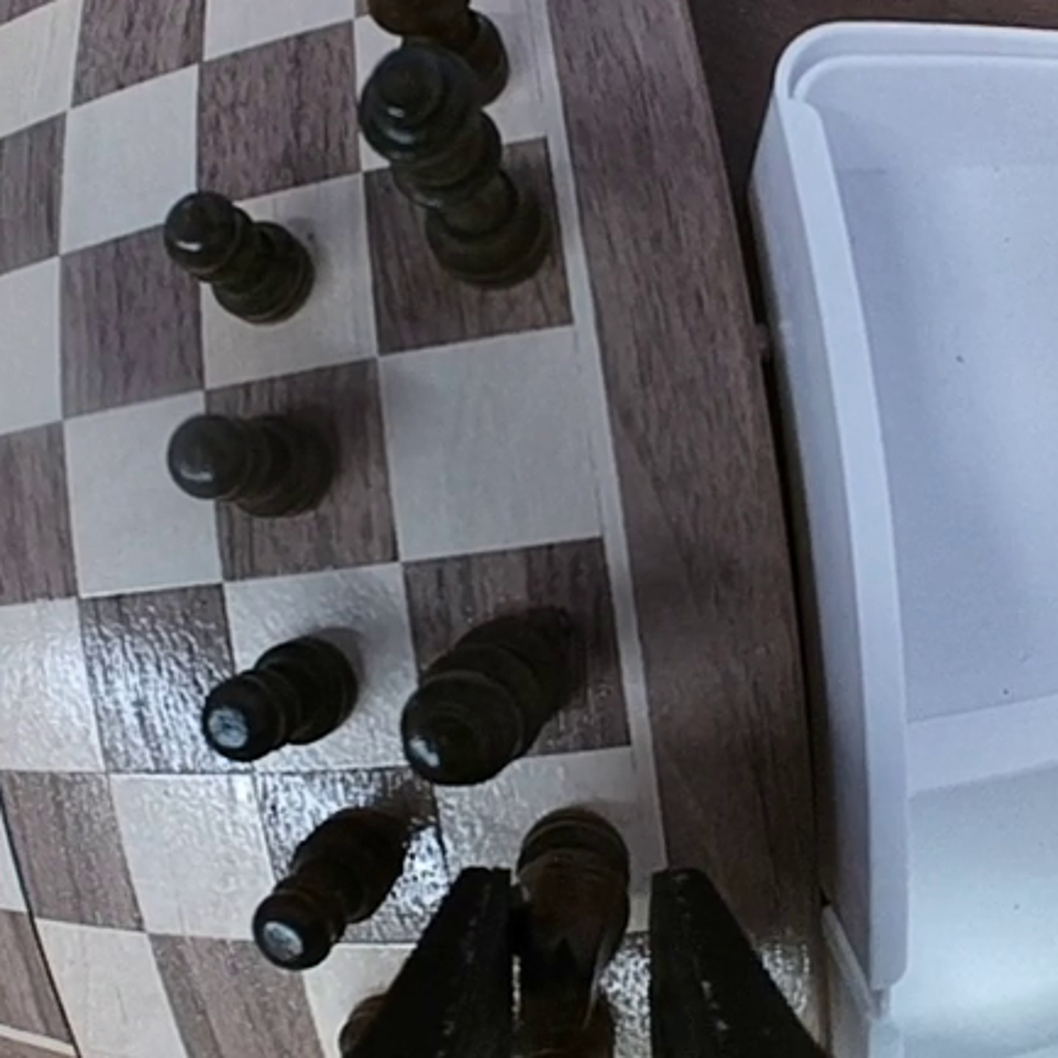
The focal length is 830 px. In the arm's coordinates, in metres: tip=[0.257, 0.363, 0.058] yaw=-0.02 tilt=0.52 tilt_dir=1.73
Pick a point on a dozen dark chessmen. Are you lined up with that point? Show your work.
Dozen dark chessmen: pixel (487, 697)
Where the gripper would land: (580, 909)
Error right in the picture ≈ -0.008 m
Error up in the picture ≈ 0.030 m
Picture right, in the arm's axes = (cos(yaw), sin(yaw)) = (cos(-0.02), sin(-0.02)) = (1.000, -0.020)
Picture up, in the arm's axes = (-sin(yaw), cos(yaw)) = (0.020, 1.000)
Move = error right · picture right + error up · picture up = -0.008 · (1.000, -0.020) + 0.030 · (0.020, 1.000) = (-0.007, 0.030) m
New position = tip + move = (0.257, 0.363) + (-0.007, 0.030) = (0.250, 0.393) m
Length of the move = √((-0.007)² + 0.030²) = 0.031 m
Lined up (within 0.02 m)? 0.031 ≥ 0.02, so no
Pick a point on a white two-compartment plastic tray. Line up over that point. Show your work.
White two-compartment plastic tray: pixel (1051, 250)
Where the gripper would land: (580, 909)
Error right in the picture ≈ 0.086 m
Error up in the picture ≈ 0.096 m
Picture right, in the arm's axes = (cos(yaw), sin(yaw)) = (cos(-0.02), sin(-0.02)) = (1.000, -0.020)
Picture up, in the arm's axes = (-sin(yaw), cos(yaw)) = (0.020, 1.000)
Move = error right · picture right + error up · picture up = 0.086 · (1.000, -0.020) + 0.096 · (0.020, 1.000) = (0.088, 0.094) m
New position = tip + move = (0.257, 0.363) + (0.088, 0.094) = (0.345, 0.457) m
Length of the move = √(0.088² + 0.094²) = 0.129 m
Already lined up (within 0.02 m)? 0.129 ≥ 0.02, so no
